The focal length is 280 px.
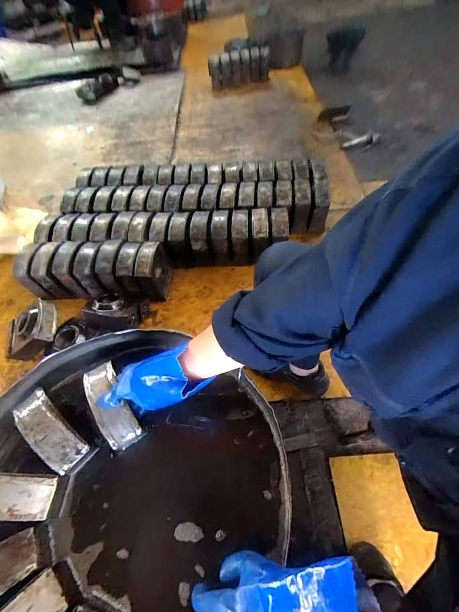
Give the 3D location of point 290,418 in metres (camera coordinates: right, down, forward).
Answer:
(0.173, 0.319, 0.781)

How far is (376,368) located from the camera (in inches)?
10.28

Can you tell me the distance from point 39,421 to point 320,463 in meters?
0.652

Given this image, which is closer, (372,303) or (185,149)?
(372,303)

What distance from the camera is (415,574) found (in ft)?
1.948

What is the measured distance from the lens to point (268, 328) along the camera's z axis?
1.082 feet

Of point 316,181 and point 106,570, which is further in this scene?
point 316,181

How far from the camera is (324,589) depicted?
0.280 meters

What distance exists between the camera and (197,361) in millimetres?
414

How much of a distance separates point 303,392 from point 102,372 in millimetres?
541

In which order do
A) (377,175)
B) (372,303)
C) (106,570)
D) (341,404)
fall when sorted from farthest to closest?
(377,175)
(341,404)
(106,570)
(372,303)

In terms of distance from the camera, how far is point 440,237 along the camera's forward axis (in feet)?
0.580

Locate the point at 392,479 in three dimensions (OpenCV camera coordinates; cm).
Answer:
(40.5, 43.2, 68.6)

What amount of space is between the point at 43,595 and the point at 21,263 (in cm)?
97.0

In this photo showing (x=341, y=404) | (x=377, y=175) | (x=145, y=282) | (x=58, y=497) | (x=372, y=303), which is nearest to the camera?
(x=372, y=303)

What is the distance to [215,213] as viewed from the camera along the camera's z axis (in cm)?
101.9

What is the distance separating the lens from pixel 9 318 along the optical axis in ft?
3.350

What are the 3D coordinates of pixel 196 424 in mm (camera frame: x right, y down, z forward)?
(-73, 260, 605)

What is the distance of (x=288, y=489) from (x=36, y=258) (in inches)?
41.67

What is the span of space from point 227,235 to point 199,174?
0.374 meters

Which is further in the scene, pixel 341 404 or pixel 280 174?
pixel 280 174

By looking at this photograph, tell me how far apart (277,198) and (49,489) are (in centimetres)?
102.2

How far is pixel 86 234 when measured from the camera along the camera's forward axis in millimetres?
1001
